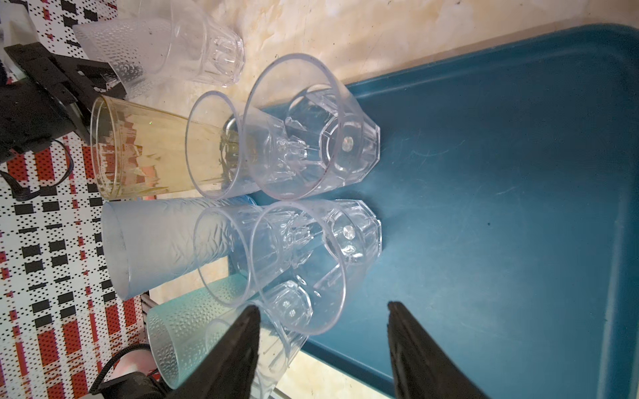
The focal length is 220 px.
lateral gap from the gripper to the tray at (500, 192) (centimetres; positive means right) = +13
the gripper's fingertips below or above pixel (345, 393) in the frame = above
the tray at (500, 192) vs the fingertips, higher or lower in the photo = higher
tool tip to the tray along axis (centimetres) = 8
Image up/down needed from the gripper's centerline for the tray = up
